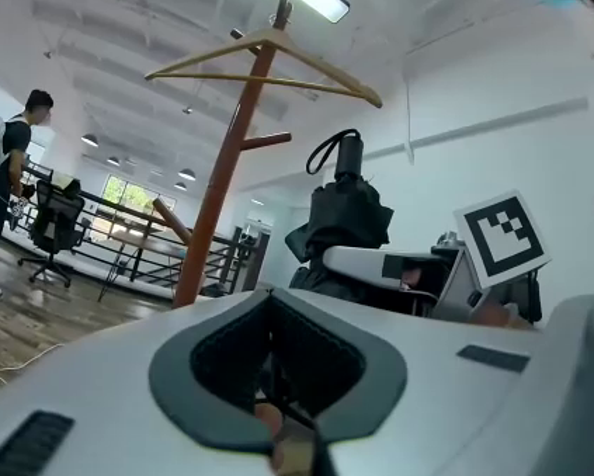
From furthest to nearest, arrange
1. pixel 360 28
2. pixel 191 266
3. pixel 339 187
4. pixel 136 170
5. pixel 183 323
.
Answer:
pixel 136 170 > pixel 360 28 > pixel 191 266 > pixel 339 187 > pixel 183 323

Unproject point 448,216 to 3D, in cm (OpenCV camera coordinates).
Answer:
(95.8, -9.3, 123.2)

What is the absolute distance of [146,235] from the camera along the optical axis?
2238 mm

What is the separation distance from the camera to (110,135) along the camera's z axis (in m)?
3.675

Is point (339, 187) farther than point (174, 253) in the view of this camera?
No

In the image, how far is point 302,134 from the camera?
2.807 metres

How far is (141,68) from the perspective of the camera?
225.9cm

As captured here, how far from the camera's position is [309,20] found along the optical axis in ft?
4.978

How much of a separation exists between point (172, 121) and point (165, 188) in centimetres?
179.7

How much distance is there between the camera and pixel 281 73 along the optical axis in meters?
2.286

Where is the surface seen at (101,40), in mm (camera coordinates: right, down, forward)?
(-2942, -2893, 1464)

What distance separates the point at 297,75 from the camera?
2.290m

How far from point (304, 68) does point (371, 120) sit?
4.130ft

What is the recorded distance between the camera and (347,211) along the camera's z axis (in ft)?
0.682

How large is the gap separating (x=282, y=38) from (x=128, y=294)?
309.7cm

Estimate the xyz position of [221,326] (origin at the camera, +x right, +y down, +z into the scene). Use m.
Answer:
(-0.027, 0.034, 0.077)

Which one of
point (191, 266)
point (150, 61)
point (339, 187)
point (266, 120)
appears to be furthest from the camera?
point (266, 120)

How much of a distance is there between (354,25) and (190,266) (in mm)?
2572

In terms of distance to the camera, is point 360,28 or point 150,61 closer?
point 360,28

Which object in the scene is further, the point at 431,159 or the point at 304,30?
the point at 304,30

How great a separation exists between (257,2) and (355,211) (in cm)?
262.9

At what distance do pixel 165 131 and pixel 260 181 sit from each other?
9.435 feet

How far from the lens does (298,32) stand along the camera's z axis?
169.7 cm
